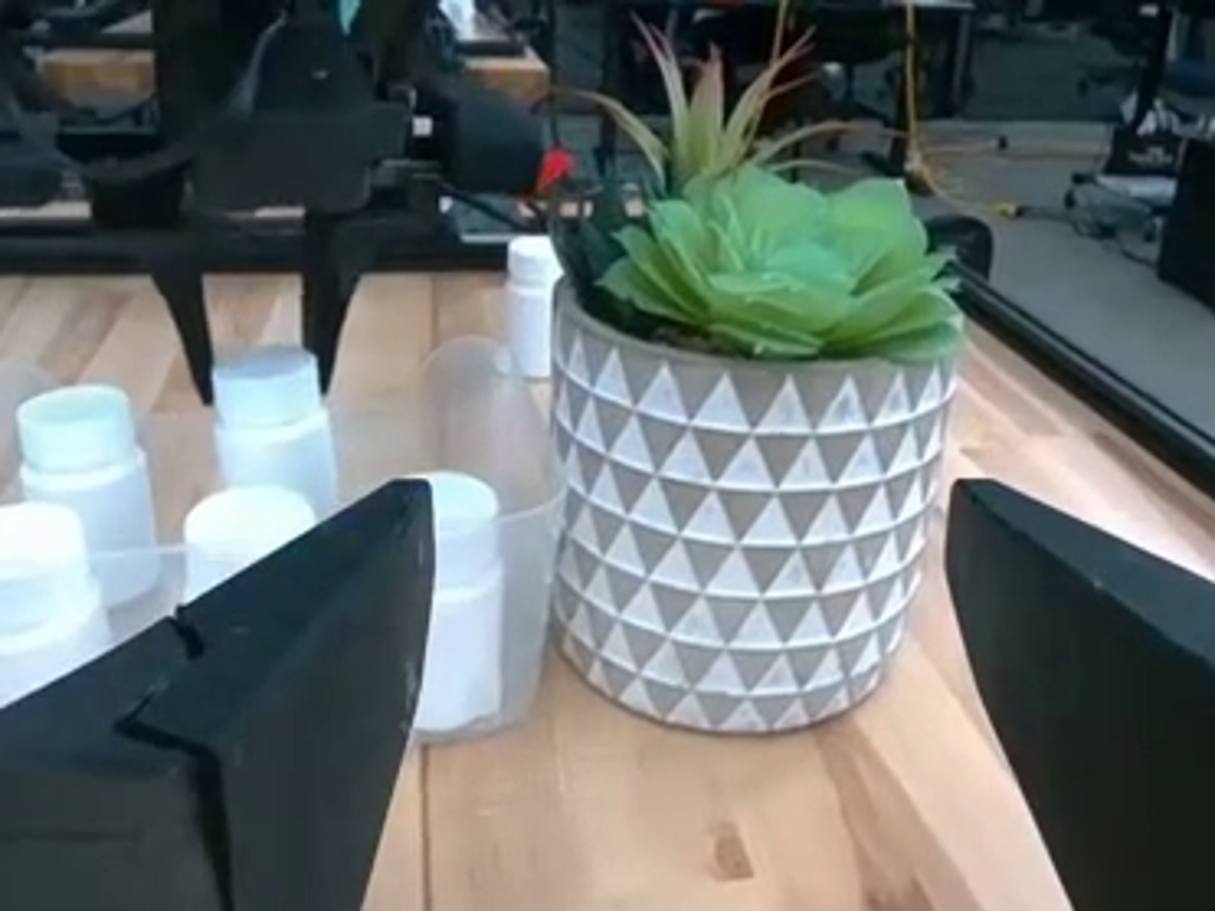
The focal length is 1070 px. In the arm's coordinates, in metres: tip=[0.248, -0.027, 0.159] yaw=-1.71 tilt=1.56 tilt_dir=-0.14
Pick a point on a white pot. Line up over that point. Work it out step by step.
White pot: at (751, 522)
Going straight down, the gripper lands: below the picture
Gap right in the picture ≈ 0.030 m
Gap up in the picture ≈ 0.175 m
Picture right, in the arm's axes = (cos(yaw), sin(yaw)) = (cos(-1.71), sin(-1.71)) = (-0.139, -0.990)
Picture up, in the arm's axes = (-sin(yaw), cos(yaw)) = (0.990, -0.139)
Move = gap right * picture right + gap up * picture up = 0.030 * (-0.139, -0.990) + 0.175 * (0.990, -0.139) = (0.169, -0.054) m
Target = tip + move = (0.248, -0.027) + (0.169, -0.054) = (0.417, -0.081) m
Distance to move = sqrt(0.169^2 + (-0.054)^2) = 0.177 m
Lined up before the move (within 0.02 m)? 0.177 >= 0.02, so no
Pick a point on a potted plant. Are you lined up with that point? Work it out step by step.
Potted plant: at (777, 240)
Going straight down, the gripper lands: below the picture
Gap right in the picture ≈ 0.037 m
Gap up in the picture ≈ 0.209 m
Picture right, in the arm's axes = (cos(yaw), sin(yaw)) = (cos(-1.71), sin(-1.71)) = (-0.139, -0.990)
Picture up, in the arm's axes = (-sin(yaw), cos(yaw)) = (0.990, -0.139)
Move = gap right * picture right + gap up * picture up = 0.037 * (-0.139, -0.990) + 0.209 * (0.990, -0.139) = (0.202, -0.066) m
Target = tip + move = (0.248, -0.027) + (0.202, -0.066) = (0.450, -0.093) m
Distance to move = sqrt(0.202^2 + (-0.066)^2) = 0.213 m
Lined up (within 0.02 m)? 0.213 >= 0.02, so no
